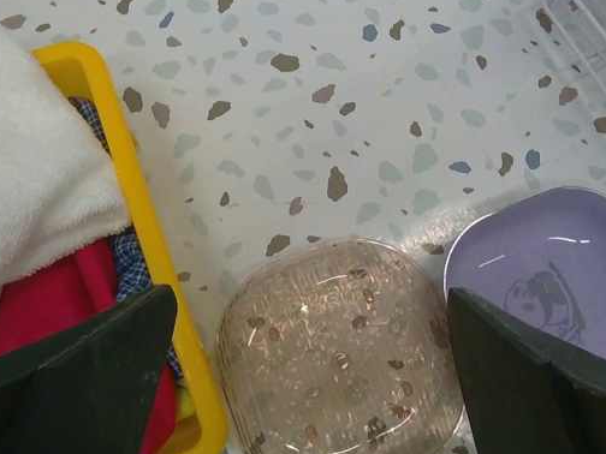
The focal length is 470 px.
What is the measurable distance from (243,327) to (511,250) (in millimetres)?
187

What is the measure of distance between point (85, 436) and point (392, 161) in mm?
274

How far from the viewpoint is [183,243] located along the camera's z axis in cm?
31.5

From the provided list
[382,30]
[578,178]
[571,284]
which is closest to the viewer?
[571,284]

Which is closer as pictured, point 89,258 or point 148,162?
point 89,258

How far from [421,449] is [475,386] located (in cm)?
19.3

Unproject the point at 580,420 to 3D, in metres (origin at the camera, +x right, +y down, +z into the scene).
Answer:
(0.043, 0.030, 0.069)

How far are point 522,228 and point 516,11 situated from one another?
0.190 meters

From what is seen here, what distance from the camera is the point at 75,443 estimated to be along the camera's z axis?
94 mm

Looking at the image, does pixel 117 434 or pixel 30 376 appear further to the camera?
pixel 117 434

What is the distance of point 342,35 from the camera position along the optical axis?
0.358 metres

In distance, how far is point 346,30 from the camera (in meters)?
0.359

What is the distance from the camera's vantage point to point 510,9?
369 mm

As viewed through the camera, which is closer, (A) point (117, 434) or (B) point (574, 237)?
(A) point (117, 434)

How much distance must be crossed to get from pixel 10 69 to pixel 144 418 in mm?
222

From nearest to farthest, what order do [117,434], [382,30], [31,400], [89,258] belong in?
1. [31,400]
2. [117,434]
3. [89,258]
4. [382,30]

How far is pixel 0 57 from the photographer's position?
262 millimetres

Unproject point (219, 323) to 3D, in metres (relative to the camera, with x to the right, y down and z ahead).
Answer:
(-0.049, 0.058, 0.284)

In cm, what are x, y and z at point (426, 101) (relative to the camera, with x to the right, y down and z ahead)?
(9.3, -9.5, 34.6)

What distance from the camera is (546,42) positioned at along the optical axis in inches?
14.27

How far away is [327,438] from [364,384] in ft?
0.128

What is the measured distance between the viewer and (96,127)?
28.0 centimetres

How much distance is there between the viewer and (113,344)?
110mm
